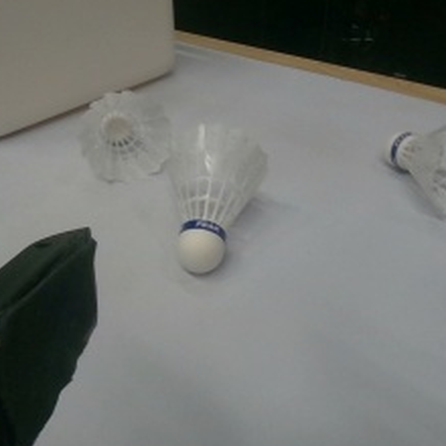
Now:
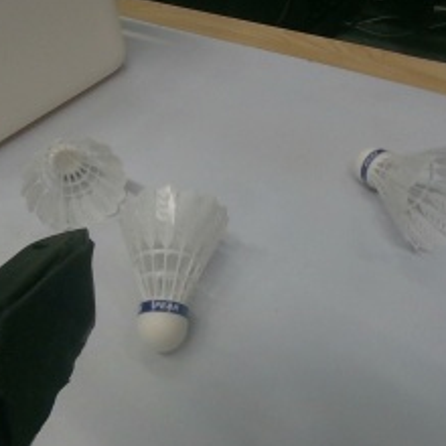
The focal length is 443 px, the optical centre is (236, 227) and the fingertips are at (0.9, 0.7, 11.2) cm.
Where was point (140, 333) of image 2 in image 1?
[182, 250]
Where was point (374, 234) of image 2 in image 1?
[402, 205]
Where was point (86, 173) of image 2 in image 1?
[133, 140]
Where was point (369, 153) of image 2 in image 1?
[397, 137]
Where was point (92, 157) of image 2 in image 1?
[142, 123]
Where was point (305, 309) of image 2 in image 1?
[335, 254]
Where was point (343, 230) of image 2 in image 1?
[373, 200]
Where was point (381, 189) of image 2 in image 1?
[410, 169]
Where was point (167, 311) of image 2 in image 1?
[208, 230]
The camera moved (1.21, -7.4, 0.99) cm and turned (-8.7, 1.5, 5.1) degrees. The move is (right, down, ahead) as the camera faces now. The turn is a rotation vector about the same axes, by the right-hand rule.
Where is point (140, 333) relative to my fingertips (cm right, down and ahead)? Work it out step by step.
In image 1: (182, 250)
Lens distortion: small
Corrected for the turn = (182, 250) rotated by (8.7, -1.5, -5.1) degrees = (169, 188)
Shift in y = 188 - 333 = -145 px
Pixels from centre = 188 - 227 = -39 px
Depth = (focal length * move down - pixels from centre * move ahead) / shift = (443 * (-7.4) - (-39) * 0.99) / (-145) = (-3278.2 - (-38.61)) / (-145) = -3239.59 / (-145) = 22.3 cm
Right of the camera = (x - centre x) * depth / focal length = (140 - 236) * 22.3 / 443 = -4.8 cm
Down from the camera = (y - centre y) * depth / focal length = (333 - 227) * 22.3 / 443 = 5.3 cm
Offset = (right, down, depth) - fingertips = (-4.8, 5.3, 22.3) - (0.9, 0.7, 11.2) = (-5.7, 4.6, 11.1) cm
Is that point where the fingertips would close? no
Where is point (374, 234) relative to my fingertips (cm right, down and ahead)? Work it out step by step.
In image 1: (402, 205)
Lens distortion: small
Corrected for the turn = (402, 205) rotated by (8.7, -1.5, -5.1) degrees = (387, 123)
Shift in y = 123 - 234 = -111 px
Pixels from centre = 123 - 227 = -104 px
Depth = (focal length * move down - pixels from centre * move ahead) / shift = (443 * (-7.4) - (-104) * 0.99) / (-111) = (-3278.2 - (-102.96)) / (-111) = -3175.24 / (-111) = 28.6 cm
Right of the camera = (x - centre x) * depth / focal length = (374 - 236) * 28.6 / 443 = 8.9 cm
Down from the camera = (y - centre y) * depth / focal length = (234 - 227) * 28.6 / 443 = 0.5 cm
Offset = (right, down, depth) - fingertips = (8.9, 0.5, 28.6) - (0.9, 0.7, 11.2) = (8.0, -0.2, 17.4) cm
Is that point where the fingertips would close? no
